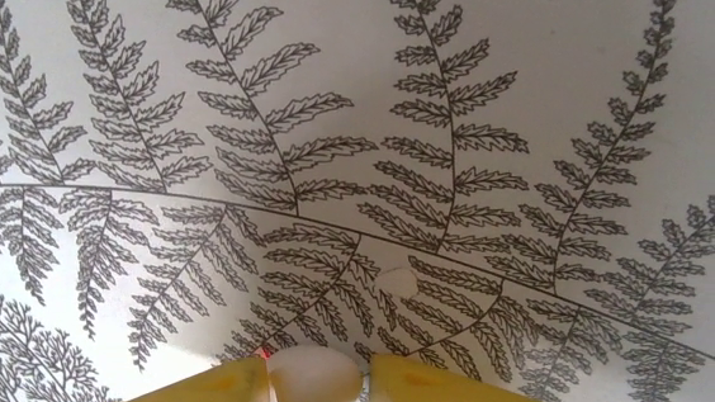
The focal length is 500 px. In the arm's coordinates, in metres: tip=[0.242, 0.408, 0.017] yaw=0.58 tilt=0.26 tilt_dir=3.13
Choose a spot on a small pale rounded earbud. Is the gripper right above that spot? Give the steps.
Small pale rounded earbud: at (312, 383)
Where the gripper would land: (319, 378)
Error right in the image: about -0.001 m
Error up in the image: about 0.000 m
Image right, in the arm's axes = (cos(yaw), sin(yaw)) = (cos(0.58), sin(0.58)) = (0.836, 0.548)
Image up, in the arm's axes = (-sin(yaw), cos(yaw)) = (-0.548, 0.836)
Move = error right * image right + error up * image up = -0.001 * (0.836, 0.548) + 0.000 * (-0.548, 0.836) = (-0.001, -0.001) m
Target = tip + move = (0.242, 0.408) + (-0.001, -0.001) = (0.241, 0.407) m
Distance to move = sqrt((-0.001)^2 + (-0.001)^2) = 0.001 m
Lined up (within 0.02 m)? 0.001 < 0.02, so yes
